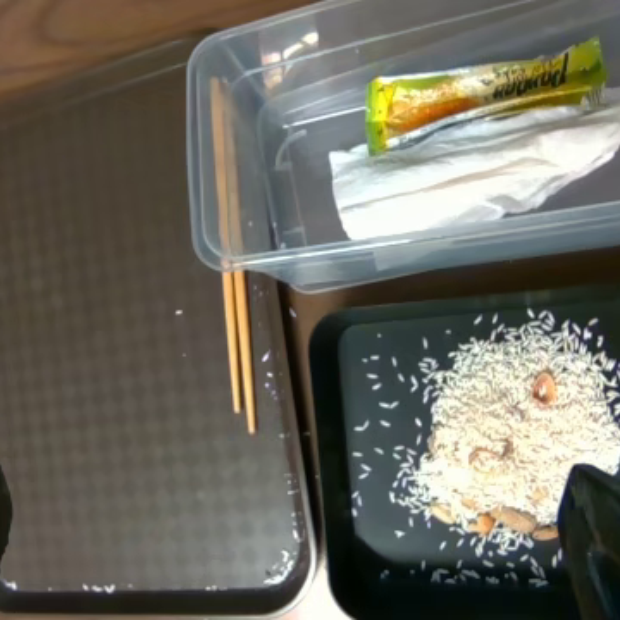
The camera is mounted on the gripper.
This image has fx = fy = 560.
From the tips of the fingers, how far forward along the approach axis is the brown tray located at 162,500, in inches? Answer in JSON.
=> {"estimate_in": 9.4}
For the brown tray located at 162,500, what's the left/right correction for the gripper, in inches? Answer in JSON. Count right as positive.
=> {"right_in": -3.3}
